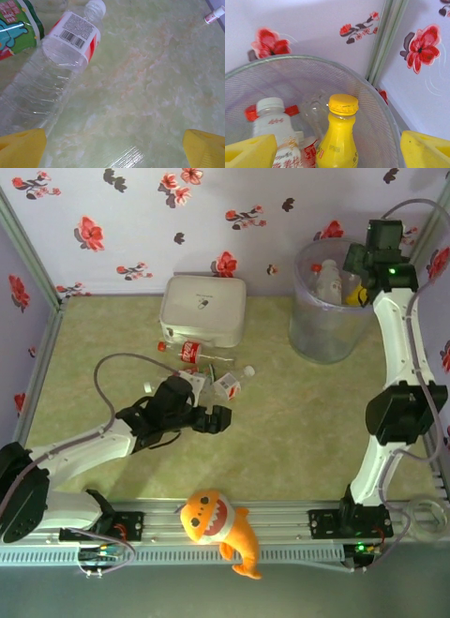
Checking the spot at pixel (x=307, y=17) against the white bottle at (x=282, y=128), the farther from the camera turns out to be the spot at pixel (x=307, y=17).
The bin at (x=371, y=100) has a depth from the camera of 18.9 cm.
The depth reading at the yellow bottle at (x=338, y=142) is 20.3 cm.
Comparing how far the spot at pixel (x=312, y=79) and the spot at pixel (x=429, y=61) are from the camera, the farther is the spot at pixel (x=429, y=61).
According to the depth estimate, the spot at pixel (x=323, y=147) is 21.5 cm from the camera.
